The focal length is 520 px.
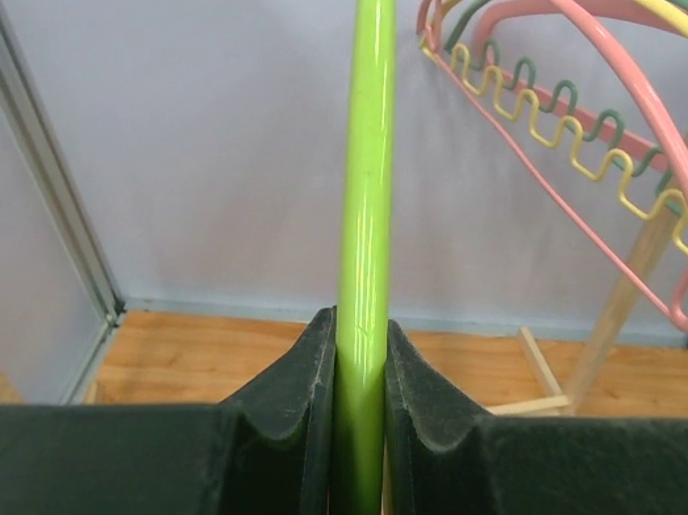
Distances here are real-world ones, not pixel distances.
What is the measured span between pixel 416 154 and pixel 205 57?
0.255 meters

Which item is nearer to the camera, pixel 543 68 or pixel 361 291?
pixel 361 291

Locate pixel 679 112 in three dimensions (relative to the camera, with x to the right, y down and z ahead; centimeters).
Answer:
(36.7, -15.9, 54.4)

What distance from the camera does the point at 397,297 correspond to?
766 mm

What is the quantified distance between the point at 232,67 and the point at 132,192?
23.3 centimetres

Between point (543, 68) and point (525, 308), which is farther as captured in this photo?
point (525, 308)

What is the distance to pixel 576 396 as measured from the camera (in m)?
0.607

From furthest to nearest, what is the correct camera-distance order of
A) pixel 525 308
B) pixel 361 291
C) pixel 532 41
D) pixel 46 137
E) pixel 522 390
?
pixel 525 308
pixel 522 390
pixel 46 137
pixel 532 41
pixel 361 291

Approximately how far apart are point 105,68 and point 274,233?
0.276 m

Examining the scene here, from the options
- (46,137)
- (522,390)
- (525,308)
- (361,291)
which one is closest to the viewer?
(361,291)

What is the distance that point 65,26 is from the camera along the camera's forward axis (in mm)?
540

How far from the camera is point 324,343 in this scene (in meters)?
0.115

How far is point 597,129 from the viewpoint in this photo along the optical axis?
37.2 cm

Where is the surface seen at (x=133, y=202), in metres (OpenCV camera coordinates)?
(-0.279, -0.072, 0.691)

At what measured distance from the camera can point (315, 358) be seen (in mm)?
106

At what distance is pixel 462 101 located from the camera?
1.828ft

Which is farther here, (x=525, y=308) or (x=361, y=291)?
(x=525, y=308)

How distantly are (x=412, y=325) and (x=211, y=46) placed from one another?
0.467 meters

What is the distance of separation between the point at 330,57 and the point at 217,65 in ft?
0.401

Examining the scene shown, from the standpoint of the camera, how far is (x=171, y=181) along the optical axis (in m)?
0.663

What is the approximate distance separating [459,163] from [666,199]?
303mm

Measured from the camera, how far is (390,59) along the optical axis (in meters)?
0.135

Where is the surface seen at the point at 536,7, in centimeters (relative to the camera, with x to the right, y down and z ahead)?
(15.9, -20.7, 41.8)
